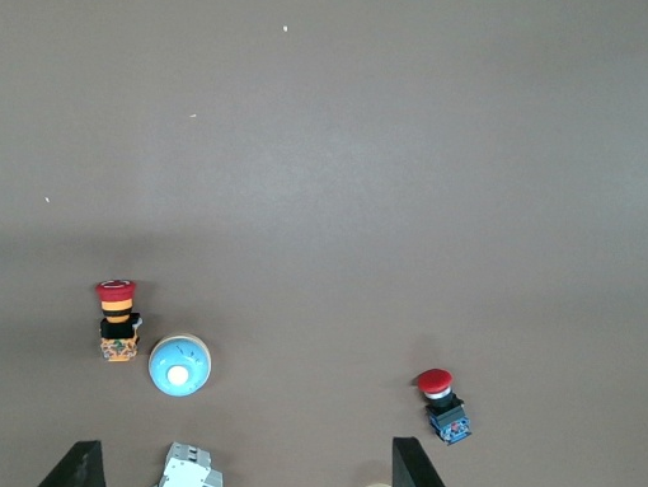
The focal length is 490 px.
the red button located at 442,407 separation from fingertips:
0.440 metres
